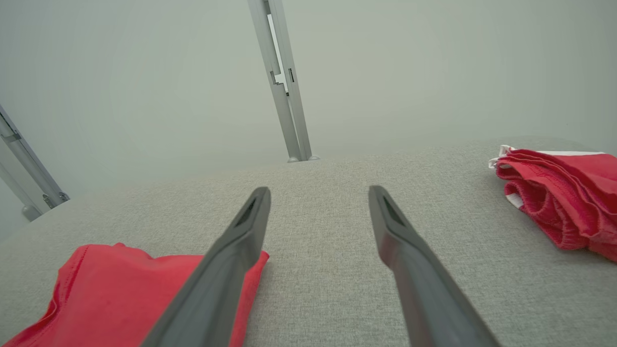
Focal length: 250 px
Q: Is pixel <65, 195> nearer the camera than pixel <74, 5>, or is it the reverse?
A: pixel <74, 5>
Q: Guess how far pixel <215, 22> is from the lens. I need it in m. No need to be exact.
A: 0.63 m
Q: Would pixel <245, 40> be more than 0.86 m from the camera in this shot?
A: no
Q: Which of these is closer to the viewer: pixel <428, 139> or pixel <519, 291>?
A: pixel <519, 291>
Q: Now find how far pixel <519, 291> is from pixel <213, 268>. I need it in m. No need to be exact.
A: 0.23 m
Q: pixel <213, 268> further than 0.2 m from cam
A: no
